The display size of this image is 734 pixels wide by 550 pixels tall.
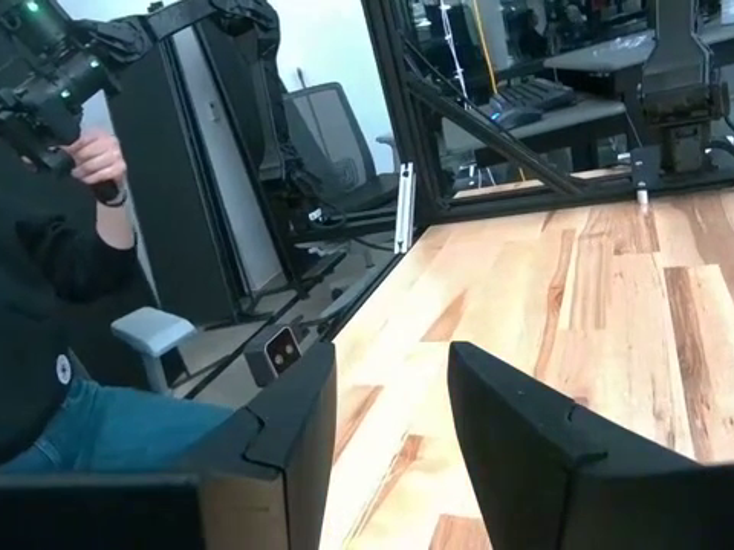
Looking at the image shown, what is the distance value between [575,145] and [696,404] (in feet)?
2.743

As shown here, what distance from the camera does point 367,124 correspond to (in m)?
2.902

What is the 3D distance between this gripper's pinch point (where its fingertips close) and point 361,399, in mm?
323

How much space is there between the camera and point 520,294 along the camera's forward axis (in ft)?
1.704

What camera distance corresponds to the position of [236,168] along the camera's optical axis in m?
2.876

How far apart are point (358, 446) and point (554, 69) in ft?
4.314

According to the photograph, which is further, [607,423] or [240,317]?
[240,317]

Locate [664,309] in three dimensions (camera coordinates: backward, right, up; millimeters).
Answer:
(-425, 251, -29)

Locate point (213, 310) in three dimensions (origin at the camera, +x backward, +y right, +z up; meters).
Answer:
(-2.914, -0.910, -0.214)

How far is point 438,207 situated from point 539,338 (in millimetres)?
408

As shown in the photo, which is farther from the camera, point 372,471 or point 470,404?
point 372,471

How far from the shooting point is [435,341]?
477mm

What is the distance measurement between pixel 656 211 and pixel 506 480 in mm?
649

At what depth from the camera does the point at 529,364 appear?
0.405 meters

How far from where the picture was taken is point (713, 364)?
350 mm

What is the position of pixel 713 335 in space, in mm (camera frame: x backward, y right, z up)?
(-377, 260, -46)

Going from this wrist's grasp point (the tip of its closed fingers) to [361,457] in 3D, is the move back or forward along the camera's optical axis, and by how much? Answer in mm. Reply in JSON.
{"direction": "forward", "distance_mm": 246}

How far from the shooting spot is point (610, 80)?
1.013m

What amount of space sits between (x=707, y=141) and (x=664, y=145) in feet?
0.156

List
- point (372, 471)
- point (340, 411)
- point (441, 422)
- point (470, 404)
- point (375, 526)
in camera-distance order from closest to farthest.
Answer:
1. point (470, 404)
2. point (375, 526)
3. point (372, 471)
4. point (441, 422)
5. point (340, 411)

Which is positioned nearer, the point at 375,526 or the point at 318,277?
the point at 375,526

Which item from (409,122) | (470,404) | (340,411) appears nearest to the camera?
(470,404)

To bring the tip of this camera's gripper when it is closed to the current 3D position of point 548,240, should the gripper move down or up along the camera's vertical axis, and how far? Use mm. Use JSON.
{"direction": "up", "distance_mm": 62}

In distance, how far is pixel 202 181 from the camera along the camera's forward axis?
2.665 metres

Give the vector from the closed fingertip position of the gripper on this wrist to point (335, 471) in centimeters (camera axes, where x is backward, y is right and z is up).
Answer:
(-24.1, -3.0, -12.0)

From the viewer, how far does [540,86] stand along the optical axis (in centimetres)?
134.5

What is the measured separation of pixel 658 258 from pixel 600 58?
0.836m
